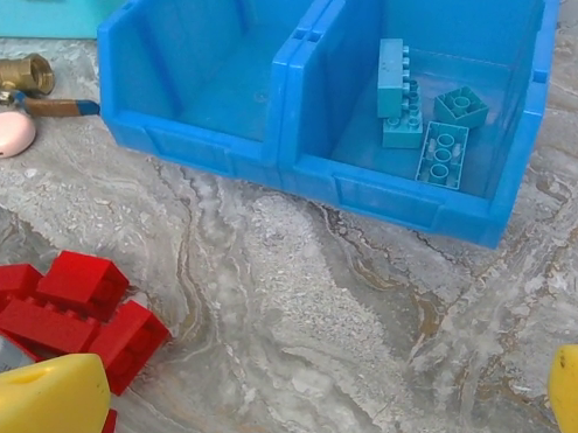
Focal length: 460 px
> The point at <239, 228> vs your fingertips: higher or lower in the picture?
Higher
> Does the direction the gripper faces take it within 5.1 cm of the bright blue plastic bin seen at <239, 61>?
No
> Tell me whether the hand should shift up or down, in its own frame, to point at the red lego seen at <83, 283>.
Down
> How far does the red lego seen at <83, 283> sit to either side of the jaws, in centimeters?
Left: 15.5 cm
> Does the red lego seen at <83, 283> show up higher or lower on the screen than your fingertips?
Higher
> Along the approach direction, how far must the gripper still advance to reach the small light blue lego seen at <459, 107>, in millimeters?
Approximately 301 mm
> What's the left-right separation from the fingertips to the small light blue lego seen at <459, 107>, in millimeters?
Right: 113 mm
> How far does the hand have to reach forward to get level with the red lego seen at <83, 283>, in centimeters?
Approximately 17.2 cm
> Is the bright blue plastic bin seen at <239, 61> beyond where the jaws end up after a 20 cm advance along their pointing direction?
Yes
